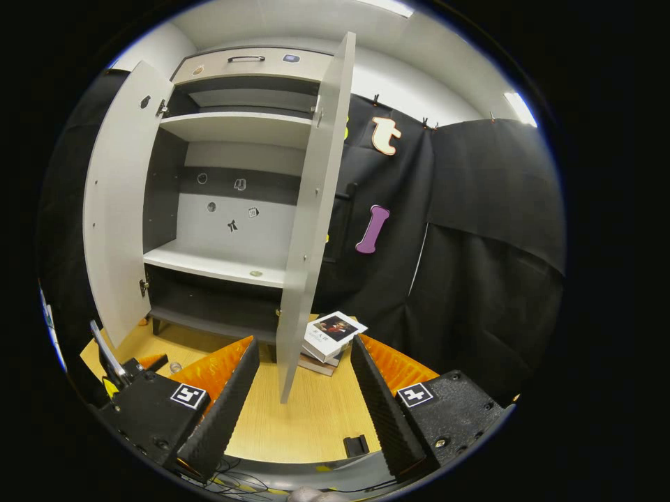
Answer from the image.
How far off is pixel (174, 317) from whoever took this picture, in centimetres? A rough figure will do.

46

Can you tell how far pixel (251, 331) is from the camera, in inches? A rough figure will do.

21

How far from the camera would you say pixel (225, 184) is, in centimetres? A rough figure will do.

60

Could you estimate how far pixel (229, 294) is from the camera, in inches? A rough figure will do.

27

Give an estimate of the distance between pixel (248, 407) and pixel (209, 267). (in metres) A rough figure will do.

0.45

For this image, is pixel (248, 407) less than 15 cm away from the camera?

no

